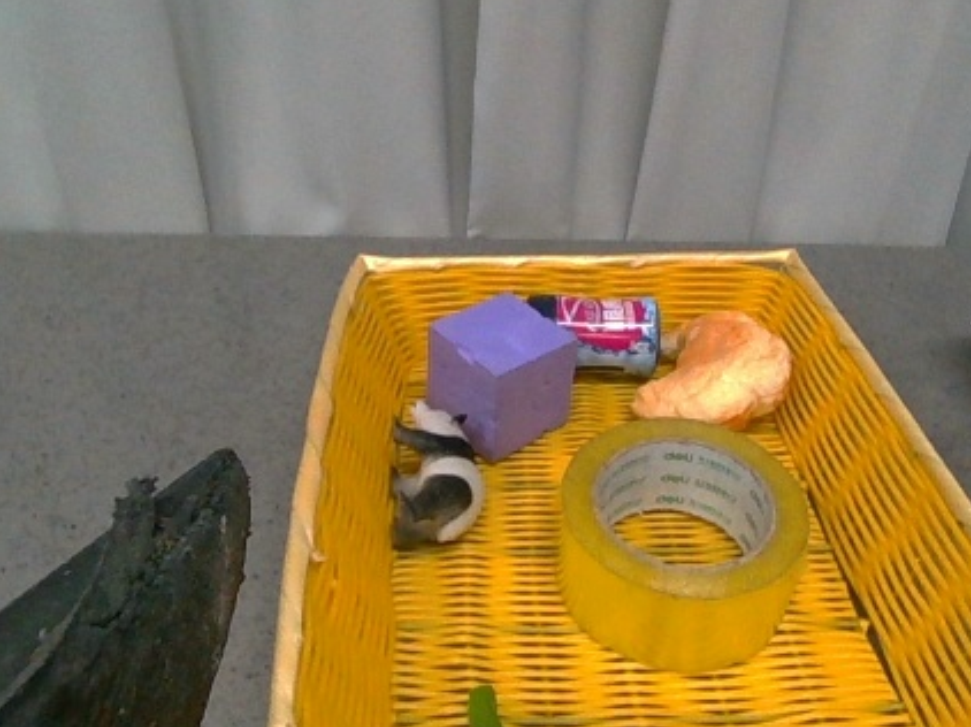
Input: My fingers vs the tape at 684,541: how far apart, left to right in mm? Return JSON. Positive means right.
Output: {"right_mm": 62}
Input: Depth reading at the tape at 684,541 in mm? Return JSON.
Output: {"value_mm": 456}
